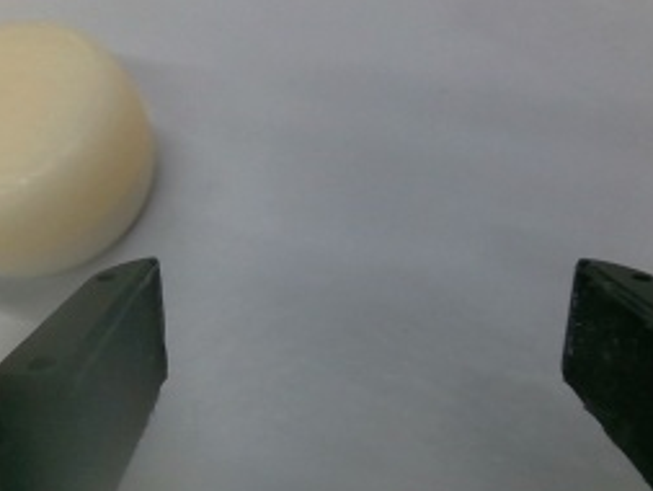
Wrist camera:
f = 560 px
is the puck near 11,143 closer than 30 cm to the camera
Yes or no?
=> yes
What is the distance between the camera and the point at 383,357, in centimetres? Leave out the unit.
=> 13.9
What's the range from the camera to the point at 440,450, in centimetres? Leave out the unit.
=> 12.9
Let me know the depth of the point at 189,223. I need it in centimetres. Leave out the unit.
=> 15.9
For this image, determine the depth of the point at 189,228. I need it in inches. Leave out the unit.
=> 6.2
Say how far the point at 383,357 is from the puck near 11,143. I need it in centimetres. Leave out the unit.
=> 10.4
